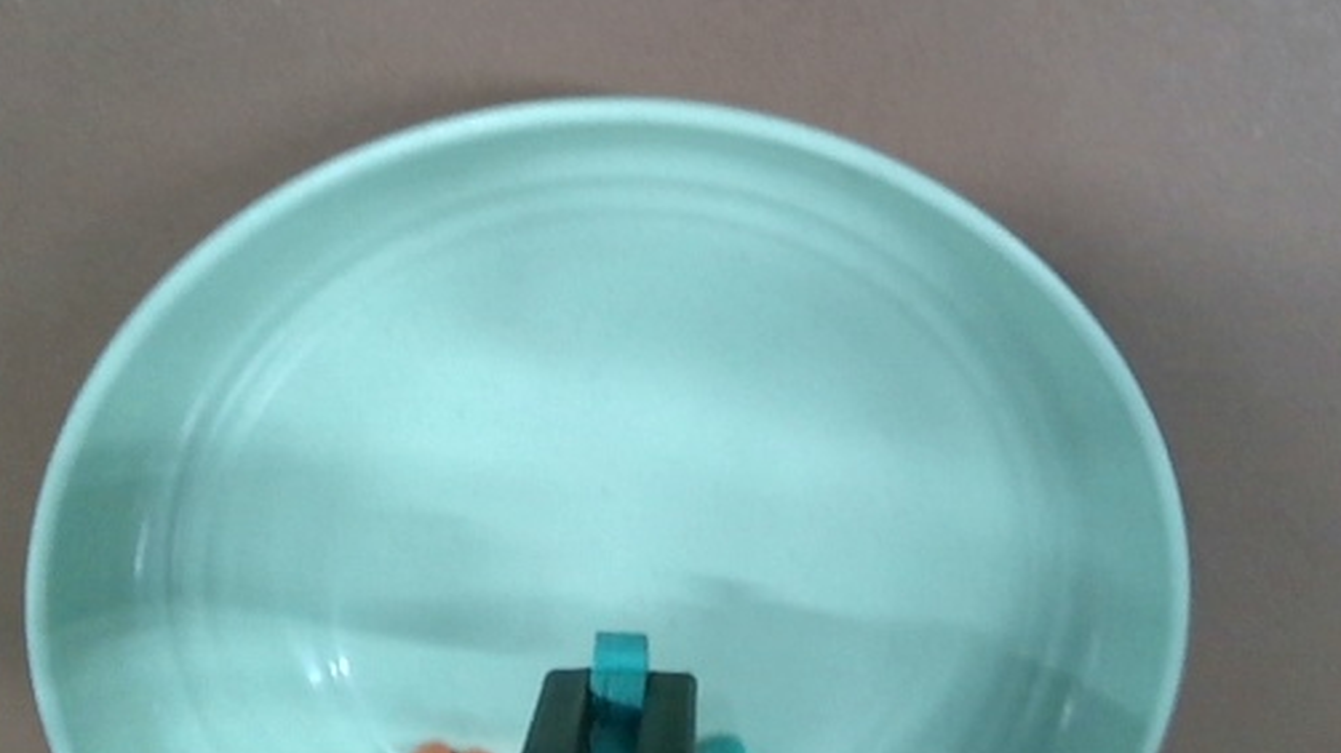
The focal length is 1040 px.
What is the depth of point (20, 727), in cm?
20.8
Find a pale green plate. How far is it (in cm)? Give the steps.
Location: (535, 377)
Opposite edges: (46, 480), (1179, 507)
Size in pixels = sqrt((1179 - 46)^2 + (507 - 480)^2) = 1133 px
Real size: about 18.4 cm
Depth = focal length * real size / size in pixels = 1040 * 18.4 / 1133 = 16.9 cm
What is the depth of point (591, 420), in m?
0.186
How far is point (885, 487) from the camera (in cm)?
19.3
